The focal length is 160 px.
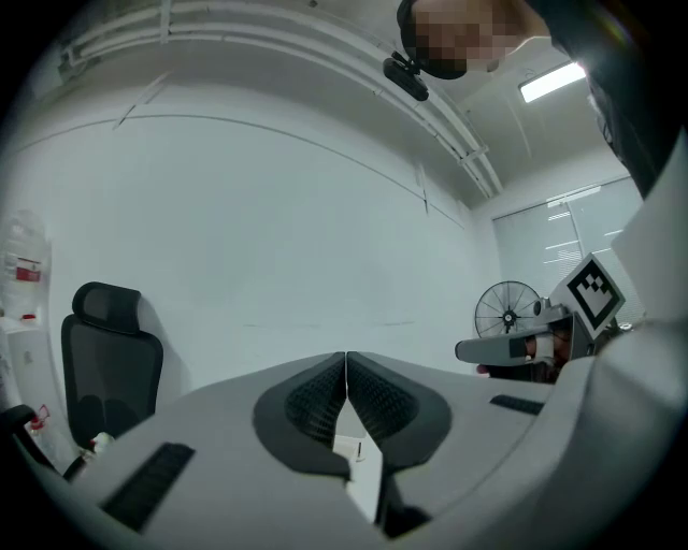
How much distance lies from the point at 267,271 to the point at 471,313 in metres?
2.031

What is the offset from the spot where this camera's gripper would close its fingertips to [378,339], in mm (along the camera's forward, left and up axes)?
(771, -193, -324)

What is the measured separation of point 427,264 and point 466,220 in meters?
1.383

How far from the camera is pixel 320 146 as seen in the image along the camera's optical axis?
2.957 ft

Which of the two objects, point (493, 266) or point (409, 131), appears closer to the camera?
point (409, 131)

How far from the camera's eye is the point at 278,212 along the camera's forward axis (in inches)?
28.33

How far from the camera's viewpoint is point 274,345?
62.6 cm

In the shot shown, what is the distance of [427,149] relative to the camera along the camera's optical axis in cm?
170.5

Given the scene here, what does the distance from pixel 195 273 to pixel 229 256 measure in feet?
0.520

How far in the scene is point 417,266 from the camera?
1.145 metres

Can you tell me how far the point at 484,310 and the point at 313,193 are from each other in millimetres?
2146

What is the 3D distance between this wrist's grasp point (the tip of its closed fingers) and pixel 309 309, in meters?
0.647

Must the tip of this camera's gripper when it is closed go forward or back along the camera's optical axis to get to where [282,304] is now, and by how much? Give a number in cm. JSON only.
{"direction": "forward", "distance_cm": 56.2}

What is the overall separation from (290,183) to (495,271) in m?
2.500

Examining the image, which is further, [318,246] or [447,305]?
[447,305]

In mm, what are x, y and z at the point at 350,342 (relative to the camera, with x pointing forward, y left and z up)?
(797, -36, -350)

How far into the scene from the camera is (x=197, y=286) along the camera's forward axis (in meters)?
0.513

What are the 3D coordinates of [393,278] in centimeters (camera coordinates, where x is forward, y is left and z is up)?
(100.7, -31.9, -2.9)

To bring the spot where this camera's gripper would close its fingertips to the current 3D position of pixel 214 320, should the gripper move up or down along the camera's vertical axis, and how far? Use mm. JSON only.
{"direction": "down", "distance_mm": 130}

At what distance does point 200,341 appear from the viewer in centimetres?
48.6

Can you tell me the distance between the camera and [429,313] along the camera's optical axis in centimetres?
113.8

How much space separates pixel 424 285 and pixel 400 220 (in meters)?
0.516

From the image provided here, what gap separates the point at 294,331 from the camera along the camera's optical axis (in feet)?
2.218

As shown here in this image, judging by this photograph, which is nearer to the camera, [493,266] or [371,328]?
[371,328]

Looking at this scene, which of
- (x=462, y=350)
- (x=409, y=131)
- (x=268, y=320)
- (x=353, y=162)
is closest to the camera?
(x=462, y=350)

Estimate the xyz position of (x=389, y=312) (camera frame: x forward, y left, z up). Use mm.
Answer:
(948, -277, -229)

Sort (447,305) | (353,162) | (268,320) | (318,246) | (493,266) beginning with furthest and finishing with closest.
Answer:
(493,266), (447,305), (353,162), (318,246), (268,320)
